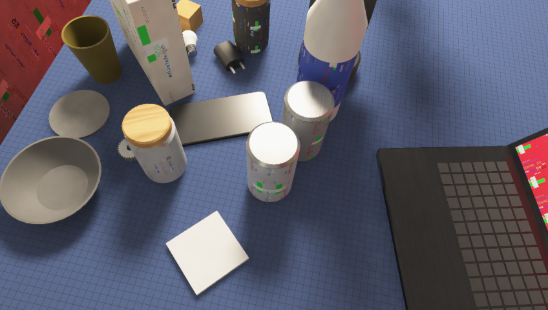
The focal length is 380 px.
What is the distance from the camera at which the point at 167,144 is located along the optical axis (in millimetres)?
470

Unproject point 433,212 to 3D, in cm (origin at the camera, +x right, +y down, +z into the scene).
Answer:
(22.9, 8.3, 54.1)

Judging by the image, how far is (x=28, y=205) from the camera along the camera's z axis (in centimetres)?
51.6

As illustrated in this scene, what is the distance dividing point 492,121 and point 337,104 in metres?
0.28

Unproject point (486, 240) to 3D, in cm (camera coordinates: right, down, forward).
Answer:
(29.8, 12.0, 52.4)

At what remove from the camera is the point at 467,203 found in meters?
0.55

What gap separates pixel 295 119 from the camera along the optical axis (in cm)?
48.3

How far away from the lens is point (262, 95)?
0.62 meters

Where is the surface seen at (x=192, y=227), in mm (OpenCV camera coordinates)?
(-112, 100, 518)

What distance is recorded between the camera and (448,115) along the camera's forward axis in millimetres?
635

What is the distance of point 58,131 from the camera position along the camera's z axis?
58.1 centimetres

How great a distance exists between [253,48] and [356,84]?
0.625 feet

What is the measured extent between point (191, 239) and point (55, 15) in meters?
0.78

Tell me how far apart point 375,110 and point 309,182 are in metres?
0.18

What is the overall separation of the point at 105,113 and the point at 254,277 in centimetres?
34.9

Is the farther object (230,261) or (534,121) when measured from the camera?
(534,121)

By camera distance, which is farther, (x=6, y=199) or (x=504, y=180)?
(x=504, y=180)

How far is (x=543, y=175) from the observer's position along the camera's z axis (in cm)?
54.7

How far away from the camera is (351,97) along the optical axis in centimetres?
64.3

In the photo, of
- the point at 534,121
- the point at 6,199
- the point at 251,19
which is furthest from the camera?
the point at 534,121

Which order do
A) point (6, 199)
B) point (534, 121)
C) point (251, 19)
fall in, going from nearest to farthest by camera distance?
point (6, 199) → point (251, 19) → point (534, 121)

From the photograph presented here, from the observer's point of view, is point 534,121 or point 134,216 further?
point 534,121

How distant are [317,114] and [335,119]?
0.15 meters
